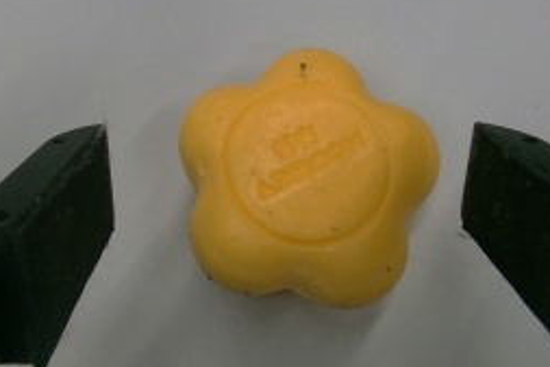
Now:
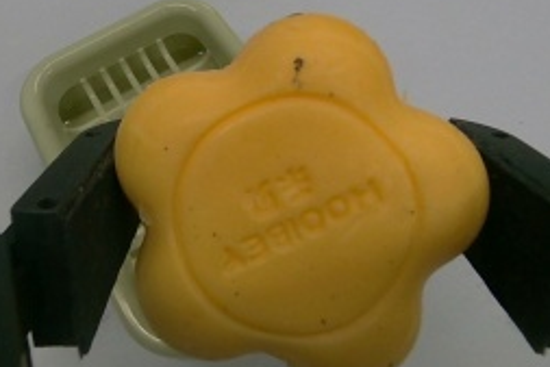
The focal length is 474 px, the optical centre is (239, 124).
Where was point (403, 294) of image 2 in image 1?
moved
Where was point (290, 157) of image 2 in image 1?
moved
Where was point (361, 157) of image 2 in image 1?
moved
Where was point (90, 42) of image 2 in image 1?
out of view
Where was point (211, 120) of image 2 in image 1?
moved
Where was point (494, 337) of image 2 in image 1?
out of view
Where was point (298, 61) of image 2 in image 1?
moved
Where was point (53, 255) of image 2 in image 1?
on the gripper
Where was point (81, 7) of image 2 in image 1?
out of view
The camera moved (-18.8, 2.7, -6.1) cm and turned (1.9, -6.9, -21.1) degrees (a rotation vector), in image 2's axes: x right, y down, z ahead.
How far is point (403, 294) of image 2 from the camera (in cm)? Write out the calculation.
In image 1: it moved, so can't triangulate
Depth by eye ≈ 7.0 cm
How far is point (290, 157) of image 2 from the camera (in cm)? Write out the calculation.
In image 1: it moved, so can't triangulate
Depth by eye ≈ 6.9 cm
